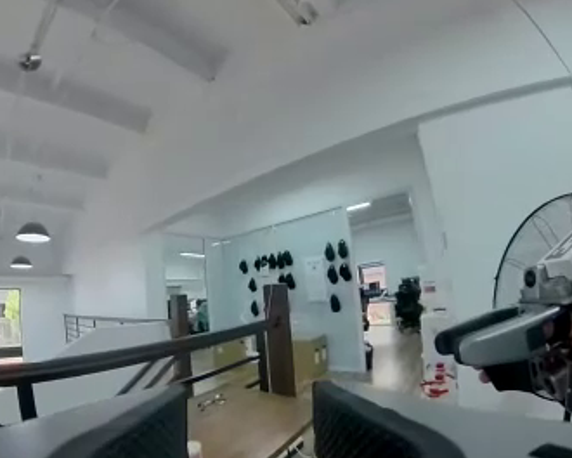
So is the point at (475,254) further from the camera than 2 m, would you say? (Y/N)
Answer:
N.
Tell me the distance from the viewpoint to the dark railing @ (33,373).
Answer:
~0.58 m.
The point at (278,306) is it farther from camera than the point at (191,66)? (Y/N)
Answer:
N.
Give the depth of the point at (61,94) relative to the camera.
Answer:
~2.36 m.
Can you tell if the point at (129,379) is more than 1 m away from the camera? (Y/N)
Answer:
Y.
Say the depth of the point at (429,196).
Answer:
~3.27 m.
Need depth of the point at (65,392) from the camera.
Answer:
~1.46 m.
